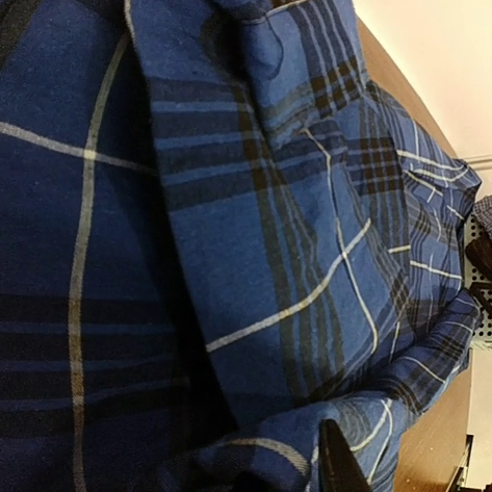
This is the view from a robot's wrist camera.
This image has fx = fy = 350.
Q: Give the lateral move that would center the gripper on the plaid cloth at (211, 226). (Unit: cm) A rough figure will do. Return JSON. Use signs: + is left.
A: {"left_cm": 3}
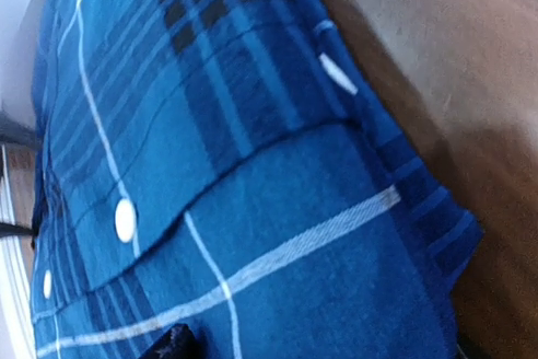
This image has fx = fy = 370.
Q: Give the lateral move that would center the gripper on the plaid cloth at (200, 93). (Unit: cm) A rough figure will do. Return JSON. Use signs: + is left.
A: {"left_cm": 3}
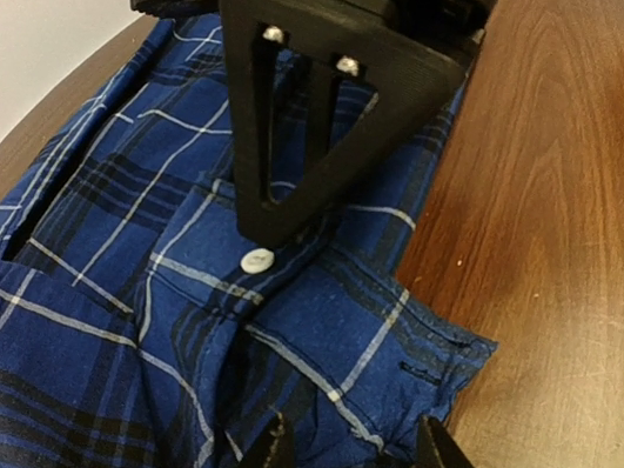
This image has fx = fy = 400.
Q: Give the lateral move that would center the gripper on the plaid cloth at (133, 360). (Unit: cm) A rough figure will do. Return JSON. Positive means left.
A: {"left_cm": 9}
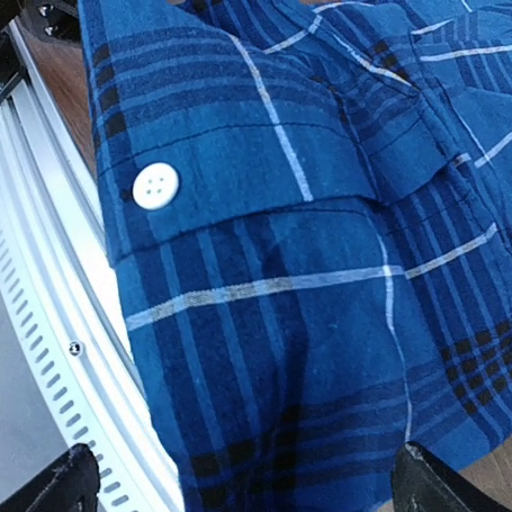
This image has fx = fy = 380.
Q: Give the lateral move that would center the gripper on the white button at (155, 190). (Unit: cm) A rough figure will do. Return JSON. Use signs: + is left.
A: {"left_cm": 2}
